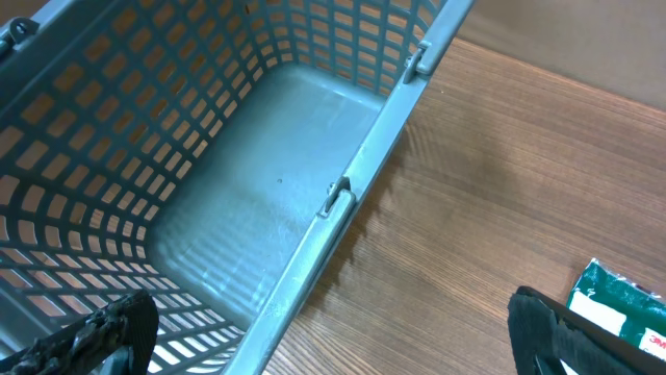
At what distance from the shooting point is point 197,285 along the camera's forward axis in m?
0.423

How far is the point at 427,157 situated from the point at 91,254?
1.404 feet

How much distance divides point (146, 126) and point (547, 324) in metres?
0.411

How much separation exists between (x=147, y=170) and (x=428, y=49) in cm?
35.1

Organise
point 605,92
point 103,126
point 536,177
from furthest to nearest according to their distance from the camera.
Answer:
point 605,92
point 536,177
point 103,126

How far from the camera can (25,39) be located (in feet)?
0.838

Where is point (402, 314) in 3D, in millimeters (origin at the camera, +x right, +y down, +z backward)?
(85, 157, -420)

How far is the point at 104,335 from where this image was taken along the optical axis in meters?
0.066

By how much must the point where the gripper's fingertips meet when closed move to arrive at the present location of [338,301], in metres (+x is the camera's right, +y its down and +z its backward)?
(0.007, 0.112, -0.338)

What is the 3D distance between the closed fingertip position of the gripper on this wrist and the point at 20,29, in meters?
0.321

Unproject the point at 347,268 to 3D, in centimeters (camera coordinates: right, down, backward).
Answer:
(1.8, 10.6, -44.8)

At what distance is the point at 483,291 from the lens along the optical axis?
42.0 centimetres

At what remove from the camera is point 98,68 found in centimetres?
30.7

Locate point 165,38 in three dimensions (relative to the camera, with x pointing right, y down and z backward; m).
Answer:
(-0.175, -0.157, -0.350)

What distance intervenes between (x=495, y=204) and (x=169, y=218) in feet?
1.446

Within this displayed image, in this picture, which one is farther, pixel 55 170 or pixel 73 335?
pixel 55 170

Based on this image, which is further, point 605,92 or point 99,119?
point 605,92

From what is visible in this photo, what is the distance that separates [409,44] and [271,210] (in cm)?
26.4

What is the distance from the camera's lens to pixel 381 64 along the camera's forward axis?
42.7 cm

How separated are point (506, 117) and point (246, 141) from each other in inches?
15.27

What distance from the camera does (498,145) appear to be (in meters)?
0.490

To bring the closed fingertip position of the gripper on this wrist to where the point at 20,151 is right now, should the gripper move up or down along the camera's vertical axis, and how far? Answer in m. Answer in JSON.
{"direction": "up", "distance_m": 0.065}

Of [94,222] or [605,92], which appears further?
[605,92]

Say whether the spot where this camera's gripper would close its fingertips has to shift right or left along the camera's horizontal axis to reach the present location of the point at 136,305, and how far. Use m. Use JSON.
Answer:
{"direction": "left", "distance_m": 0.043}

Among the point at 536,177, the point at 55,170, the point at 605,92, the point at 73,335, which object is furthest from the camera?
the point at 605,92

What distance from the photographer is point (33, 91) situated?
27.2 cm

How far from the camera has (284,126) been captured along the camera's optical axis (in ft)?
1.603
